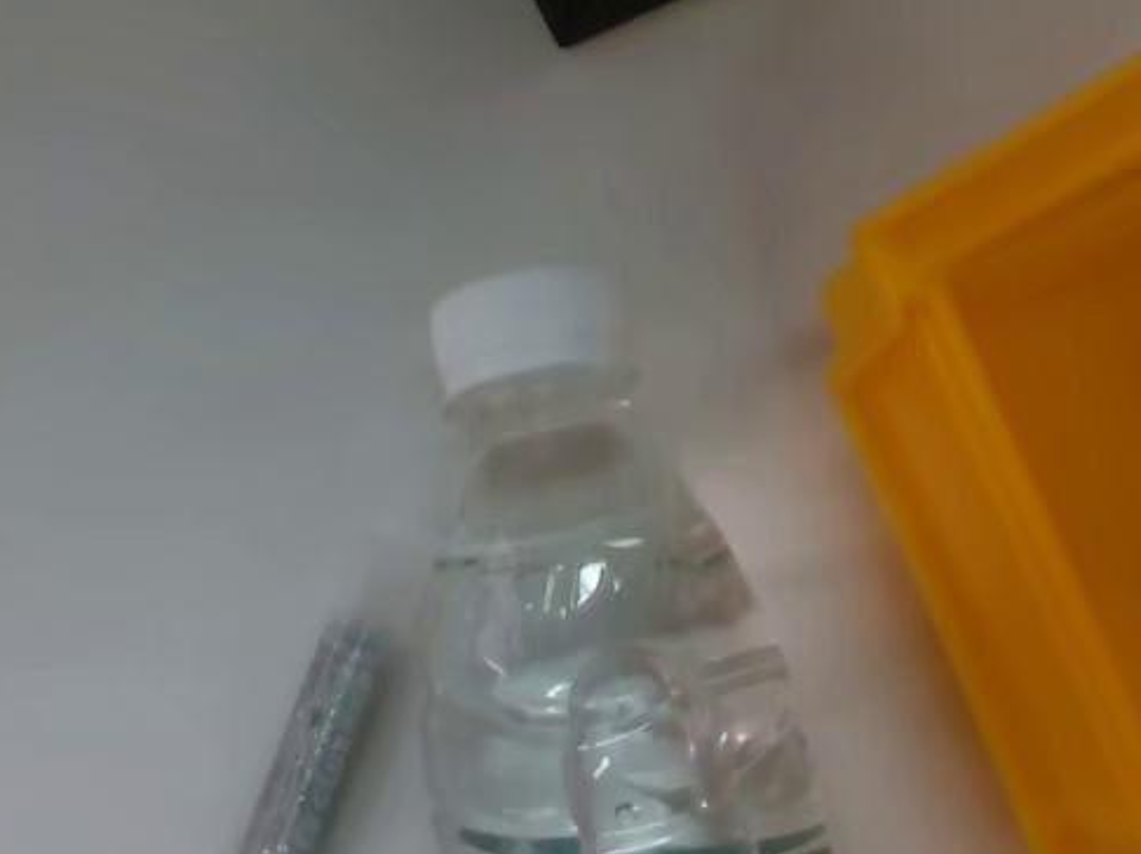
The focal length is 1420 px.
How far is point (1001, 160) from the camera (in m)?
0.20
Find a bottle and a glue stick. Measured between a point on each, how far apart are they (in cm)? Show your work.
Bottle: at (625, 690), depth ≈ 22.1 cm
Glue stick: at (308, 796), depth ≈ 24.3 cm
Offset across the image ≈ 5.5 cm
Depth offset = 24.3 - 22.1 = 2.2 cm
Straight-line distance = √(offset across the image² + depth offset²) = √(5.5² + 2.2²) = 5.9 cm
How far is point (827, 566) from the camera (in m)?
0.27
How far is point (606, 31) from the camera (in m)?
0.28
